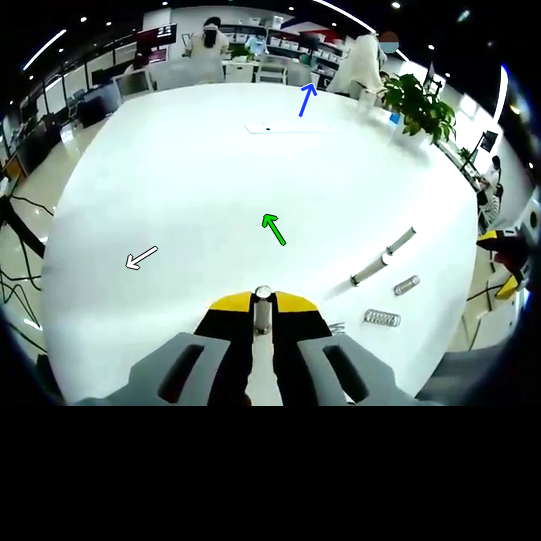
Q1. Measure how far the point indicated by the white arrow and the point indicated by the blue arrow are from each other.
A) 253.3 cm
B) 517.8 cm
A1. A

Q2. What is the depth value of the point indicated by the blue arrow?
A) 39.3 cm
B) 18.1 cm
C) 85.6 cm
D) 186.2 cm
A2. D

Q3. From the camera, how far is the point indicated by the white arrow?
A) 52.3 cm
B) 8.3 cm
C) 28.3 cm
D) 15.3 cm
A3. D

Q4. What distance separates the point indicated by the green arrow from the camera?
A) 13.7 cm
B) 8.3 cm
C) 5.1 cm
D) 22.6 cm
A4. D

